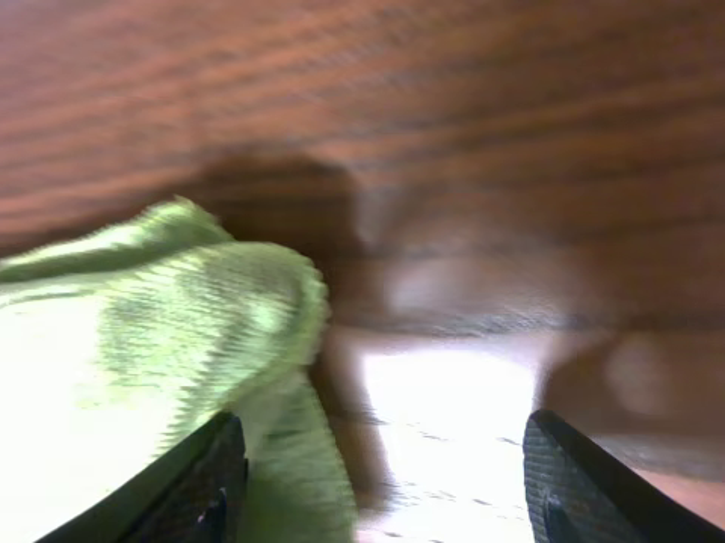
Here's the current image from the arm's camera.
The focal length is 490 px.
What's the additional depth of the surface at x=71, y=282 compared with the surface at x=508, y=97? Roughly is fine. roughly 4cm
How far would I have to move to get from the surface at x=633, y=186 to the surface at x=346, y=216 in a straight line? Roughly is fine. roughly 5cm
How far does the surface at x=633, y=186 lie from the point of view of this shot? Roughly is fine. roughly 8cm
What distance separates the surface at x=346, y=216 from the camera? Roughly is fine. roughly 10cm
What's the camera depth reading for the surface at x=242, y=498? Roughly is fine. roughly 10cm
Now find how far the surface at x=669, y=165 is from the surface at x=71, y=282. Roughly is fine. roughly 13cm
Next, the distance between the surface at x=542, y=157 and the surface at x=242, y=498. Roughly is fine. roughly 8cm
